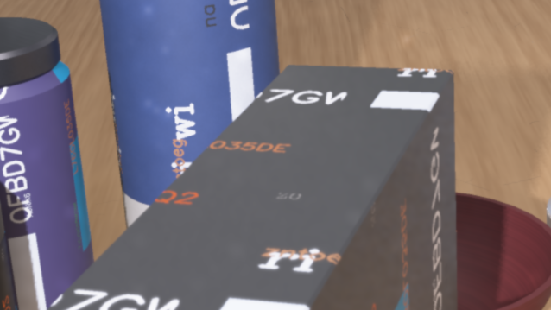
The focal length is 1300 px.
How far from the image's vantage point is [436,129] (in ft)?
1.384

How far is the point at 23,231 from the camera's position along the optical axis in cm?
56.5

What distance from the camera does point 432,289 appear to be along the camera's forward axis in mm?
430

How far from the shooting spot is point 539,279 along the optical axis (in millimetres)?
583

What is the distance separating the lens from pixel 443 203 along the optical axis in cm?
44.1

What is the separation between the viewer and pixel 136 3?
2.024ft

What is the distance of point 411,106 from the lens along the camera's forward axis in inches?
16.24

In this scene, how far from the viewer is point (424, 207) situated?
1.345ft

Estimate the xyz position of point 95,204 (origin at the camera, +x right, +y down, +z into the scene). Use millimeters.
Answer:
(-107, 29, 768)

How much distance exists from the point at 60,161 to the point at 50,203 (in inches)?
0.75

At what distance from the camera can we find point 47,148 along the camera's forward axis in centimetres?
56.2

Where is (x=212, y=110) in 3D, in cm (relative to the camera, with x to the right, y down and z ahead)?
(-3.1, -2.1, 63.2)

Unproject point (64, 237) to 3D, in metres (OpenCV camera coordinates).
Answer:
(-0.094, 0.037, 0.580)

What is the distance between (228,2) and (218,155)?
246 mm
